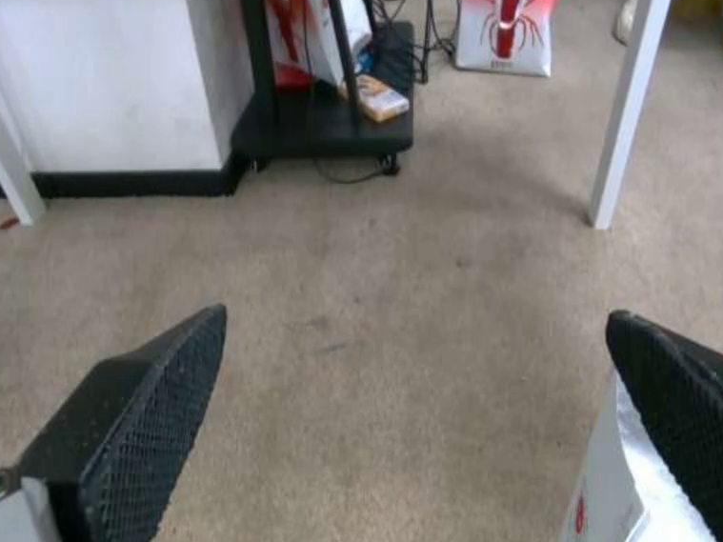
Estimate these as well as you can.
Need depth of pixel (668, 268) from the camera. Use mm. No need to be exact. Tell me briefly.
Approximately 797 mm.
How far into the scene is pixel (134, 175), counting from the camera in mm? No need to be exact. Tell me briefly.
Roughly 1044 mm from the viewpoint.
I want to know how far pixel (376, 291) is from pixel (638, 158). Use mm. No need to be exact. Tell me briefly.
710 mm or so.
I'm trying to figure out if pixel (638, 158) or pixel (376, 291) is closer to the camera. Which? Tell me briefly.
Pixel (376, 291) is closer to the camera.
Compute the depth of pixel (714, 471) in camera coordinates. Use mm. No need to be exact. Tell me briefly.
It's about 81 mm away.
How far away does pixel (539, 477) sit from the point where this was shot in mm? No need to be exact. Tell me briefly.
Maybe 550 mm.
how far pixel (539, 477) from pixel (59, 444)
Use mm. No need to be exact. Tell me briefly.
574 mm
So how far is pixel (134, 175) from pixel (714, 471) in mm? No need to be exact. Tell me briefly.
Estimated: 1133 mm.
